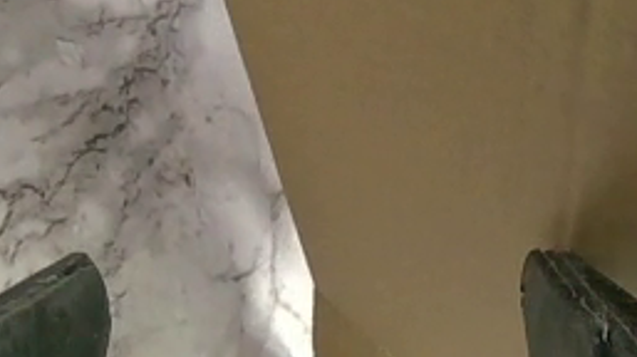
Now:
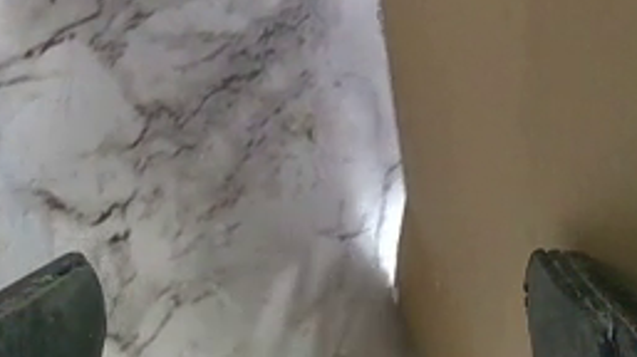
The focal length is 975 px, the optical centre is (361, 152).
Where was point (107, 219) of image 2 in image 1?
out of view
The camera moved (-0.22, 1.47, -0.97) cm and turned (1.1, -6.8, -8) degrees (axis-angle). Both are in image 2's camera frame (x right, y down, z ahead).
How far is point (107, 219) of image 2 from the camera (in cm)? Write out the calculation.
Same point in image 1: out of view, so can't triangulate
Depth by eye ≈ 22.6 cm
